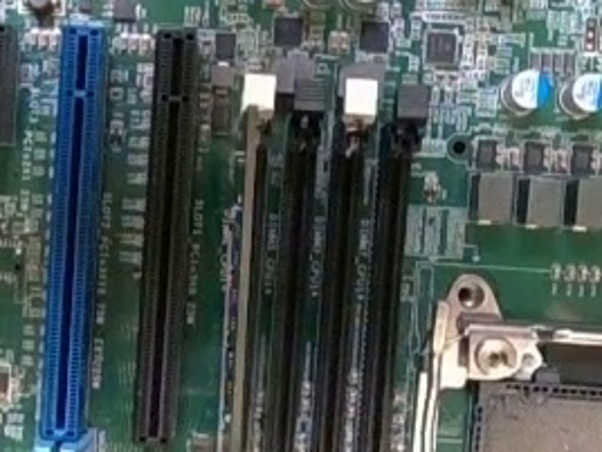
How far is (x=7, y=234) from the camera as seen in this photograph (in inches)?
7.68

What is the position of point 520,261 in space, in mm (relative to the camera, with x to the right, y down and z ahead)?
(47, 8, 205)

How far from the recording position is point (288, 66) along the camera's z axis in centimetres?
19.8

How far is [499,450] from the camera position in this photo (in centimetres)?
20.3

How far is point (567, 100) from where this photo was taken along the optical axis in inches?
7.92

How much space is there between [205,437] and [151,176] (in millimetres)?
60

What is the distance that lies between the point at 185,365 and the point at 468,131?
0.081m

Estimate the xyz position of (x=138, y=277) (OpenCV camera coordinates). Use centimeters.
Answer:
(-3.7, 1.2, 19.7)

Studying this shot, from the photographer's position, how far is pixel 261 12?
0.200m

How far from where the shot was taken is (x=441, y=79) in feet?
0.668

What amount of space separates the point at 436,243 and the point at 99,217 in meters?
0.075

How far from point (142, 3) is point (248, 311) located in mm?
73

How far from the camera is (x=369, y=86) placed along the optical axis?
0.601 ft

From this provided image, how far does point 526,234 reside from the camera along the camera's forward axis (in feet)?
0.672
